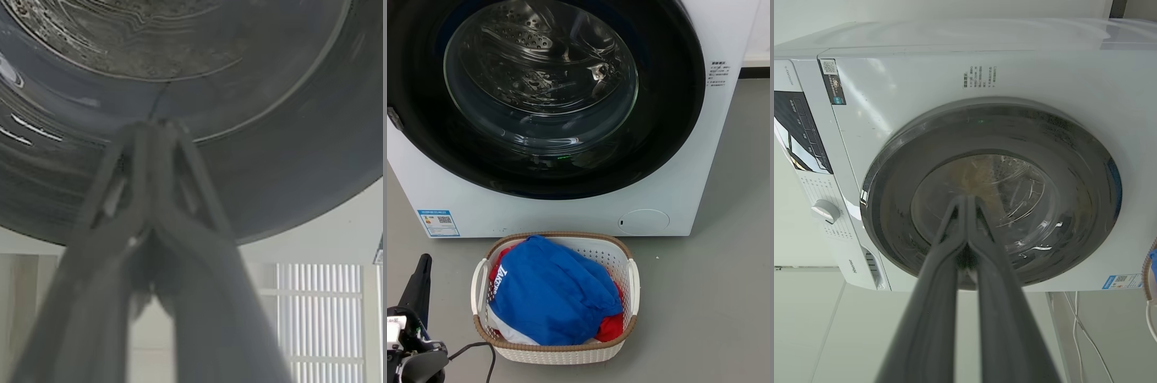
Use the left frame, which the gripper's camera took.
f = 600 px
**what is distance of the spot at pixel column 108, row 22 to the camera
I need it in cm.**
Approximately 50.4 cm.

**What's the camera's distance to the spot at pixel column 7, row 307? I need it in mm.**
Depth: 1813 mm.

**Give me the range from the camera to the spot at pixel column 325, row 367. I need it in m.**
Depth: 1.875 m.

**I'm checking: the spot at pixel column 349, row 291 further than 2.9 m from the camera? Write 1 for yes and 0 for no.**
0

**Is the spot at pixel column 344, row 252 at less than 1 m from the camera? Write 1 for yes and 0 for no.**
1

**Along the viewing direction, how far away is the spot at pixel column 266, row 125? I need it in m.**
The depth is 0.498 m.

